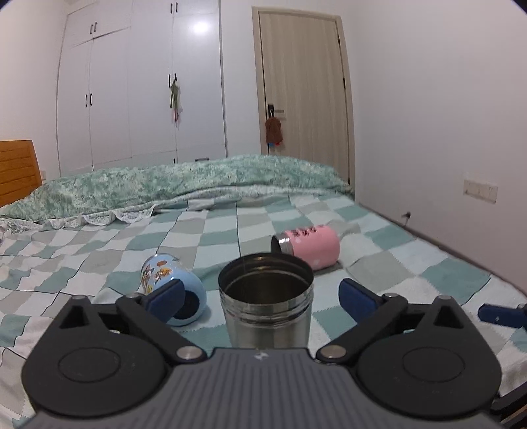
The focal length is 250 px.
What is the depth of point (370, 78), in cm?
178.3
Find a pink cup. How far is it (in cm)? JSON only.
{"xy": [317, 245], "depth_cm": 42.1}
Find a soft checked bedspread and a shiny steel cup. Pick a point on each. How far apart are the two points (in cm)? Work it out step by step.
Soft checked bedspread: at (196, 237), depth ≈ 64.3 cm
Shiny steel cup: at (257, 310), depth ≈ 13.9 cm
Difference in the image plane ≈ 17.2 cm
Depth difference = 64.3 − 13.9 = 50.4 cm
Total distance = √(difference in the image plane² + depth difference²) = √(17.2² + 50.4²) = 53.3 cm
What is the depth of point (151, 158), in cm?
196.8
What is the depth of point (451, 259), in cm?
36.5
